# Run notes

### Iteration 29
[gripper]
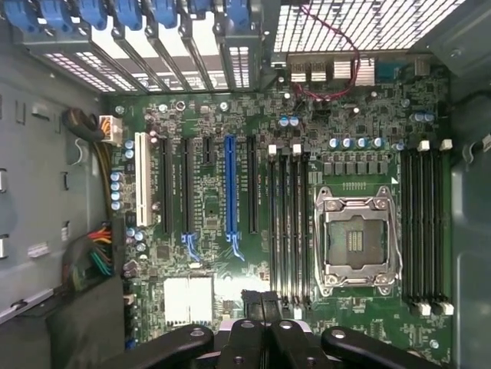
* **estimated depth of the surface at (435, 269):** 28 cm
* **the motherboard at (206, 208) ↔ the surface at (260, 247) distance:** 6 cm
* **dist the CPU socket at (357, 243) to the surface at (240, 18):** 22 cm

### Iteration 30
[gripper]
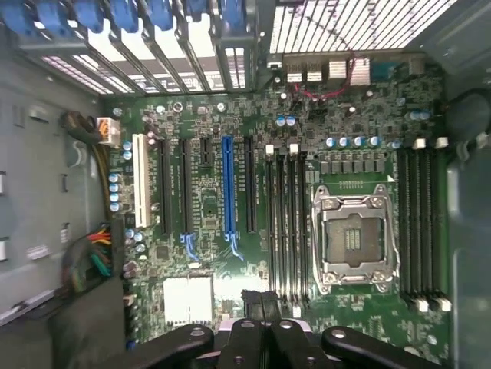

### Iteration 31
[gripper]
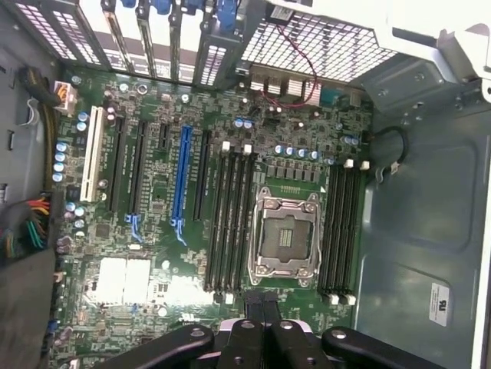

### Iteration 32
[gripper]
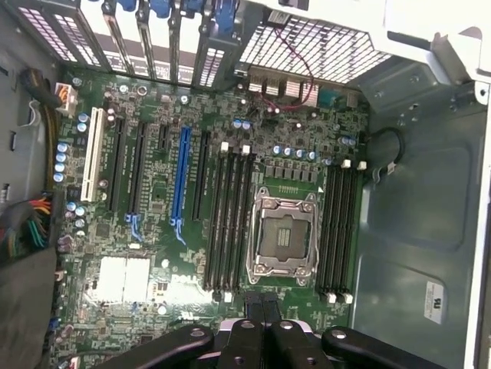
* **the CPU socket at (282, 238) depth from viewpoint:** 33 cm
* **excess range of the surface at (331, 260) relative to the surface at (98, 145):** 6 cm

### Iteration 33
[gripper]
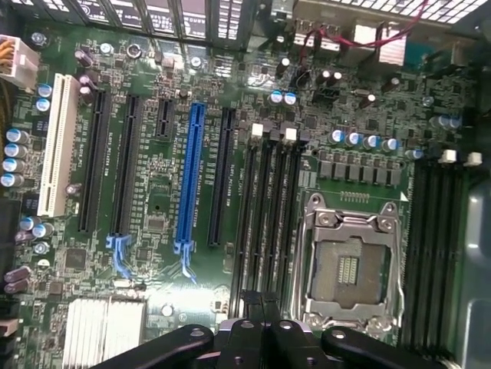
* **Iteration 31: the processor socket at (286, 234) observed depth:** 32 cm
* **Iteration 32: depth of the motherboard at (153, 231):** 30 cm
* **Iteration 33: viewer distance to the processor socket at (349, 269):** 21 cm
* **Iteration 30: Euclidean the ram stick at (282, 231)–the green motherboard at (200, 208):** 8 cm
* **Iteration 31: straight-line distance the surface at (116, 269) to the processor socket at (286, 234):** 17 cm
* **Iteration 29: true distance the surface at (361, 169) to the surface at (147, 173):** 20 cm
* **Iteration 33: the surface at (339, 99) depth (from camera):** 21 cm
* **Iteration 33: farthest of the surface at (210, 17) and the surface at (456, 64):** the surface at (456, 64)
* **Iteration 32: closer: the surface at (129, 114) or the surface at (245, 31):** the surface at (245, 31)
